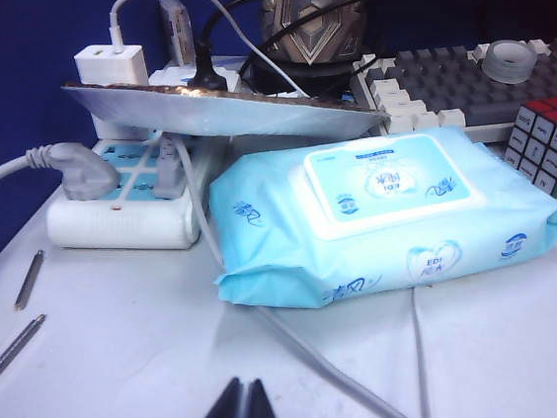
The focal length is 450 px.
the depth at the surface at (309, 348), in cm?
25.8 cm
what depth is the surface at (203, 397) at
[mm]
240 mm
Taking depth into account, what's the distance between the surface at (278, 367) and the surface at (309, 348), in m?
0.021 m
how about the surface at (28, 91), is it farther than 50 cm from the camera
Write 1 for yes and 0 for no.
0
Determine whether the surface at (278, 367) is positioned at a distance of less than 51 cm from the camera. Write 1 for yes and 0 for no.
1
